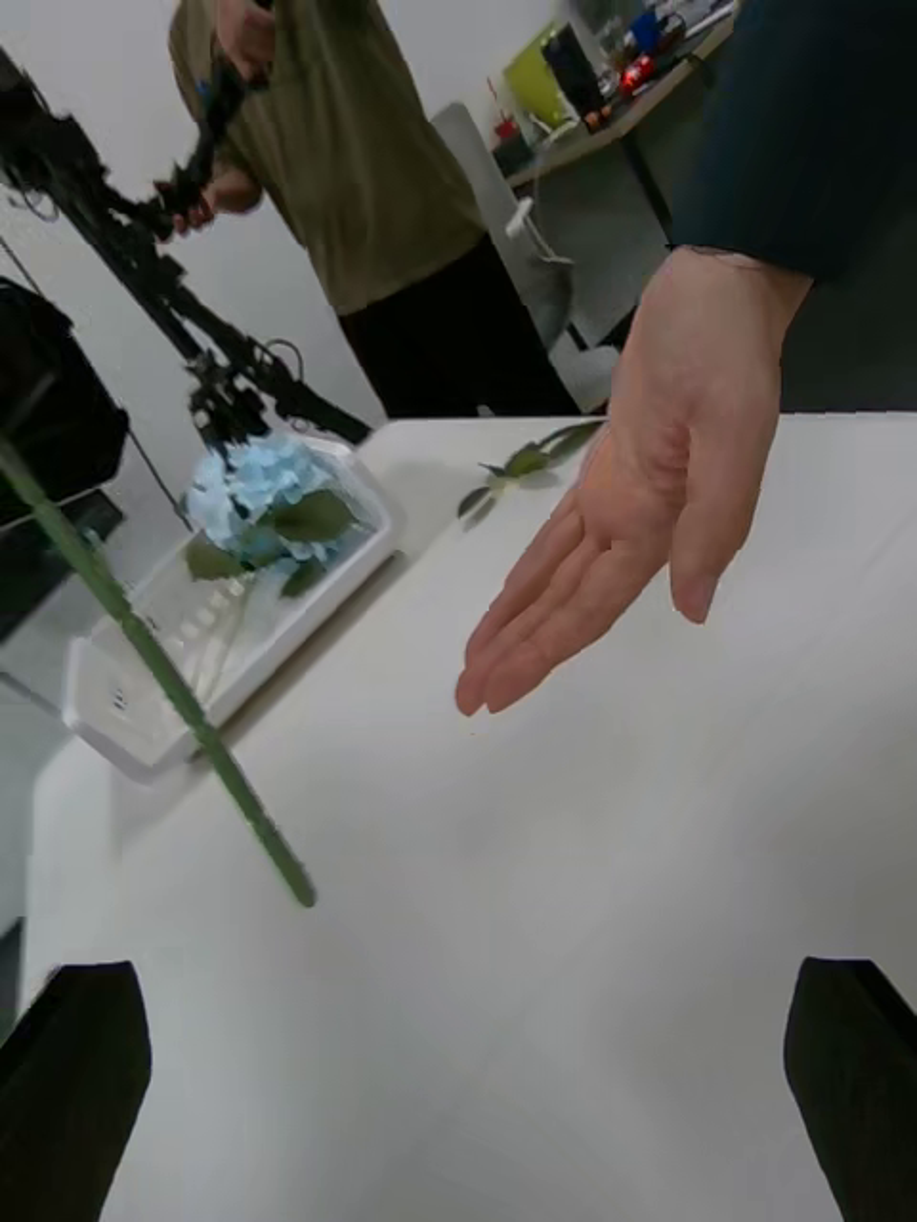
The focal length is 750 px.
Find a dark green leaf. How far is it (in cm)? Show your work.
Position in the image: (201, 558)
Opposite edges: (185, 548), (227, 578)
Span in the image = sqrt((227 - 185)**2 + (578 - 548)**2) = 52 px
Physical span ~ 6.1 cm
Depth = focal length * physical span / span in the image = 750 * 6.1 / 52 = 88.0 cm
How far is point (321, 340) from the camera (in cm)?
232.0
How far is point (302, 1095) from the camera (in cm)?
37.8
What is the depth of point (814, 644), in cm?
37.2
